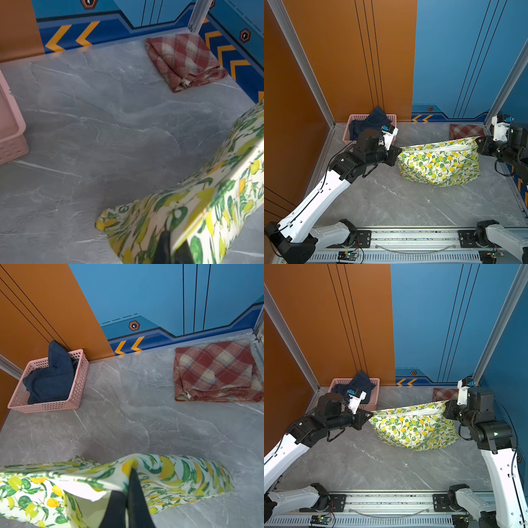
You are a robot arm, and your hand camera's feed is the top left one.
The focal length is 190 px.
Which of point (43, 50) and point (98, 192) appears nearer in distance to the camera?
point (98, 192)

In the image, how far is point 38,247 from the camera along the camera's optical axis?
1.204 feet

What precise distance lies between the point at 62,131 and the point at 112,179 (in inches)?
6.08

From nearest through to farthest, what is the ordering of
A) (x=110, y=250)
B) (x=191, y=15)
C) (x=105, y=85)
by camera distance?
(x=110, y=250) → (x=105, y=85) → (x=191, y=15)

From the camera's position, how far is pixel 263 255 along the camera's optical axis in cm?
38.5

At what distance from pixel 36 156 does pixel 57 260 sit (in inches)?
7.48

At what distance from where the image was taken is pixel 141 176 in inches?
17.48

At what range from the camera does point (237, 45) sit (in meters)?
0.673

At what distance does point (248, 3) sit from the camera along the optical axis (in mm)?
589

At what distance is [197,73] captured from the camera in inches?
23.06

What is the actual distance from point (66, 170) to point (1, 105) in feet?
0.643

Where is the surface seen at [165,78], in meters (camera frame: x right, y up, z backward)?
(0.109, 0.159, -0.591)

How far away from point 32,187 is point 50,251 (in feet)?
0.376

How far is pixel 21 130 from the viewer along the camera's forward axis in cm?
37.4

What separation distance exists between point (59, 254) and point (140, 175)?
0.193 m

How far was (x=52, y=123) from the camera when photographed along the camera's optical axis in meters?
0.481

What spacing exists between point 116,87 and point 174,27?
0.431 meters

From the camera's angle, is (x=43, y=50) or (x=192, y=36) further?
(x=192, y=36)

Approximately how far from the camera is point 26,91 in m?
0.513

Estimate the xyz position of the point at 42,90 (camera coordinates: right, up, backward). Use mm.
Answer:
(-207, 93, -521)

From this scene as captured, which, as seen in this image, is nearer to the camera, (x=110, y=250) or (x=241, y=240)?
(x=110, y=250)

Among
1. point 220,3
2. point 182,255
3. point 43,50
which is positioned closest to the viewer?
point 182,255

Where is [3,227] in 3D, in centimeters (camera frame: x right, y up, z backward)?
(-21.0, -15.2, -37.8)
